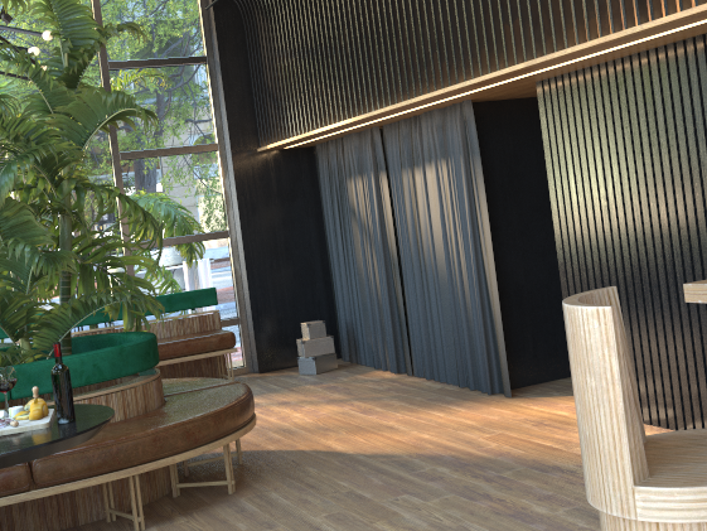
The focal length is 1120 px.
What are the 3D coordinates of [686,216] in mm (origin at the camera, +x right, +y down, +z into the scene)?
(1698, -250, 5623)

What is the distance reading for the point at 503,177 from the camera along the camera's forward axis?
781 cm

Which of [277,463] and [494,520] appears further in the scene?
[277,463]

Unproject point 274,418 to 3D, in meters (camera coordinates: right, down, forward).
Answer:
(-0.55, 1.07, 8.01)

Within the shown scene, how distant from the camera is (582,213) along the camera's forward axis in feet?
21.3

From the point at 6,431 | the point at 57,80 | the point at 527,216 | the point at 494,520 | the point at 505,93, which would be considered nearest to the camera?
the point at 6,431

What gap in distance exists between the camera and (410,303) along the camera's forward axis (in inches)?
348

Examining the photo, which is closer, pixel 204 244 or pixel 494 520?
pixel 494 520

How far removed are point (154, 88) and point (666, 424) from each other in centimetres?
602

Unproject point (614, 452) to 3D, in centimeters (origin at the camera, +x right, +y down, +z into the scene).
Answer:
(59, 42, 251)

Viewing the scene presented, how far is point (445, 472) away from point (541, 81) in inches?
96.4

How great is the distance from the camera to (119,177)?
33.1 feet

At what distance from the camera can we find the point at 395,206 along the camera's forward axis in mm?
8872

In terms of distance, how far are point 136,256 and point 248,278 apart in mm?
3295

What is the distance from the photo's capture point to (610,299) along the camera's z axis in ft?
9.41

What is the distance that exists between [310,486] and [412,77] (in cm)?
274

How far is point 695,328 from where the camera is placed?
18.6ft

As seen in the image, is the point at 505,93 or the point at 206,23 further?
the point at 206,23

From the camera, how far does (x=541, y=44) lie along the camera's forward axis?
5777 millimetres

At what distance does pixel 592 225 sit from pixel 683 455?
3.84 m

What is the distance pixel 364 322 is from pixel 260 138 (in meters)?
2.01

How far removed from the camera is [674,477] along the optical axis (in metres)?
2.50

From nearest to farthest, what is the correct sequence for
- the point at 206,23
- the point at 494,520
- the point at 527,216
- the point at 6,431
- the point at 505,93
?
the point at 6,431, the point at 494,520, the point at 505,93, the point at 527,216, the point at 206,23
